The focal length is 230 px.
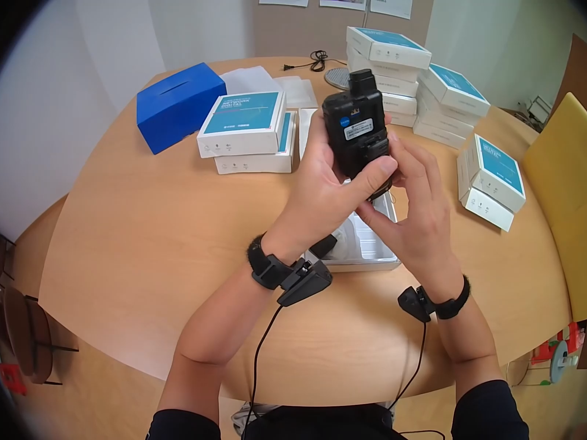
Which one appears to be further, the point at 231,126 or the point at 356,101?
the point at 231,126

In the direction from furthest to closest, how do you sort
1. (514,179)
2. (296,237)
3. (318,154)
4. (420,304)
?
(514,179) → (420,304) → (296,237) → (318,154)

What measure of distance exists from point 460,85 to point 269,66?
2.380 ft

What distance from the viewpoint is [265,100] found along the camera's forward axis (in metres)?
0.464

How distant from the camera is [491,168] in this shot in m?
0.384

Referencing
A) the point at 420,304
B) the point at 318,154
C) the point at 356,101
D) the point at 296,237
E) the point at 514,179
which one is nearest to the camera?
the point at 356,101

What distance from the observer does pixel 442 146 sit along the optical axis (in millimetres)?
566

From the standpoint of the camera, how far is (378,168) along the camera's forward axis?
186 millimetres

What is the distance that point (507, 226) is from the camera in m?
0.393

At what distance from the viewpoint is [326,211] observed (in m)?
0.199

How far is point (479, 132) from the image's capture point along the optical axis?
80.8 cm

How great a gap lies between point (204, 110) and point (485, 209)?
2.552 ft

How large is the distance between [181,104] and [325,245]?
20.36 inches

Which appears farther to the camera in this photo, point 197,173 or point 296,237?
point 197,173

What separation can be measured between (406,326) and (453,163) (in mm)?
489

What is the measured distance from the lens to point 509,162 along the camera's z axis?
39.8cm

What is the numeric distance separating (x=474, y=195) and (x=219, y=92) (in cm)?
69.9

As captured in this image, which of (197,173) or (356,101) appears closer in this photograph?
(356,101)

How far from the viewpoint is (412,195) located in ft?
0.616

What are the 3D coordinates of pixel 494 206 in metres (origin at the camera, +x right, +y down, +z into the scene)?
(0.505, -0.042, 0.400)

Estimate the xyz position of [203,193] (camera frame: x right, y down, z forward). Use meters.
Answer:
(-0.203, -0.061, 0.480)

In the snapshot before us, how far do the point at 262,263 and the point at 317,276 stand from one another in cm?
6.3

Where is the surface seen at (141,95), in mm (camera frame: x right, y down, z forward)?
(-508, -414, 533)
